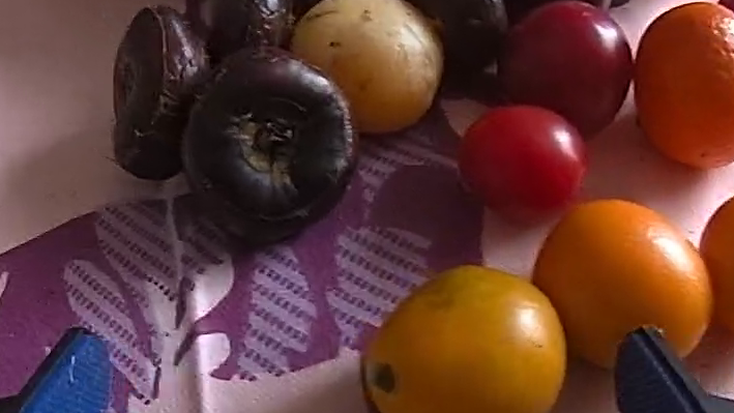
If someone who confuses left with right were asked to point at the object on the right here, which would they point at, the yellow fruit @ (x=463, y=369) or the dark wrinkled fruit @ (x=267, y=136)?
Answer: the dark wrinkled fruit
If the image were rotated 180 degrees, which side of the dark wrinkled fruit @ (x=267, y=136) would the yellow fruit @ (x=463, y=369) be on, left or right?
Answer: left
